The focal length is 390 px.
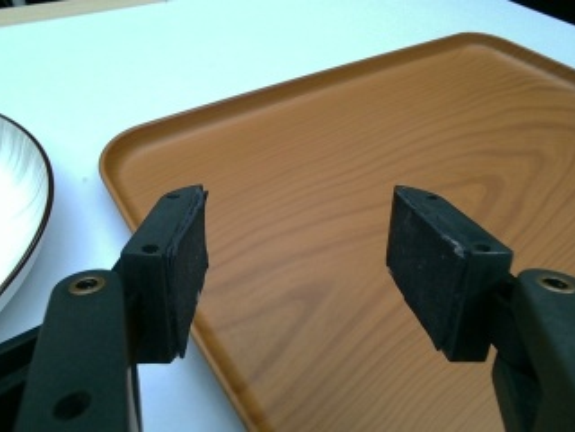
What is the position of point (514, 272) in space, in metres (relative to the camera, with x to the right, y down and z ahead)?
(0.111, 0.028, 0.194)

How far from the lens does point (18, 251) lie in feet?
0.538

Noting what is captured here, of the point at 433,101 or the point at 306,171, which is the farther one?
the point at 433,101

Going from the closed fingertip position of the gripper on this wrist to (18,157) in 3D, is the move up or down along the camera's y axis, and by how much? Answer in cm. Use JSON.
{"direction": "up", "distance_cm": 3.1}

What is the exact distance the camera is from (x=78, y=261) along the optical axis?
0.174 m

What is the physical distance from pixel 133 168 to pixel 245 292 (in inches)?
3.92

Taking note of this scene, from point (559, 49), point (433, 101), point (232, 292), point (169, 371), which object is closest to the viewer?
point (169, 371)

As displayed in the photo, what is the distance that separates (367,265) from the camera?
0.615 feet

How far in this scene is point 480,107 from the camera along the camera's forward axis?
30.0cm

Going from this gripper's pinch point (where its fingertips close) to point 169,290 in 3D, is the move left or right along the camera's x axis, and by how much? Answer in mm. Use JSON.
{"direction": "left", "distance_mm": 29}

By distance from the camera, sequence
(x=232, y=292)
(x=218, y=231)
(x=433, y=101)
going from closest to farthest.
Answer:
(x=232, y=292) < (x=218, y=231) < (x=433, y=101)

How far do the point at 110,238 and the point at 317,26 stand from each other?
0.290 meters

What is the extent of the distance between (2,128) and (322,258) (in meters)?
0.173

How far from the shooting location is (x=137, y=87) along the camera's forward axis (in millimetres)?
271

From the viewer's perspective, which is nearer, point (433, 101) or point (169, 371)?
point (169, 371)

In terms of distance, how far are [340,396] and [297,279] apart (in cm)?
5.2

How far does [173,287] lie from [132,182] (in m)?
0.147

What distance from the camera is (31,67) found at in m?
0.273

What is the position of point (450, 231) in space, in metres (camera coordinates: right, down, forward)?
(0.035, 0.003, 0.086)

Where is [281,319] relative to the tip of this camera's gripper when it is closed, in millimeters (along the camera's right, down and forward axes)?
(-8, 41, 51)

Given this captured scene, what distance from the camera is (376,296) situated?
17.6 centimetres

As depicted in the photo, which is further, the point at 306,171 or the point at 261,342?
the point at 306,171

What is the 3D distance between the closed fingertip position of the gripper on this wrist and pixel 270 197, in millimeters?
101

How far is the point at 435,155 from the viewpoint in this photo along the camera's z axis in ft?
0.826

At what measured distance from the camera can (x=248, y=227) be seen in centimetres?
19.4

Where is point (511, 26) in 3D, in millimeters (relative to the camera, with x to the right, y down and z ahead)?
(244, -207, 432)

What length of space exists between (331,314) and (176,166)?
119 mm
